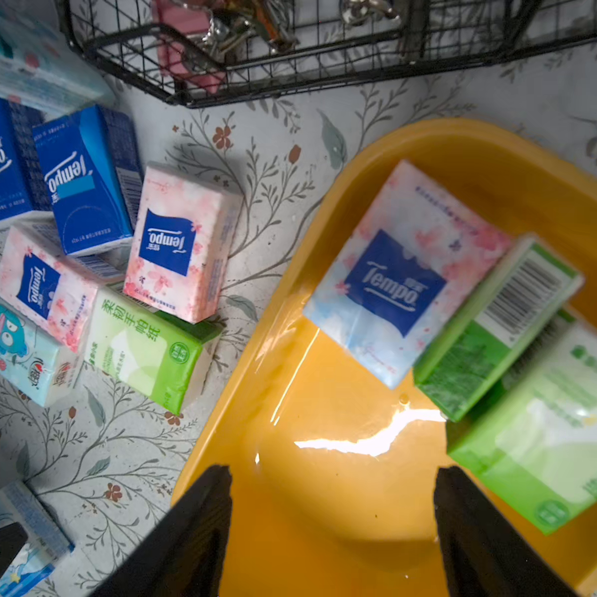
Along the approach direction, how far must the gripper still advance to reach the teal cartoon pack located at <13, 346>?
about 5.0 inches
Which way and how far, horizontally and vertically, to line the fingers up with the pink-and-white pack located at <400, 279>?
right: 1.0 inches / up: 1.2 inches
Hey, is the hand aimed at the flat green pack located at <576, 423> to within about 2 inches? Yes or no?
no
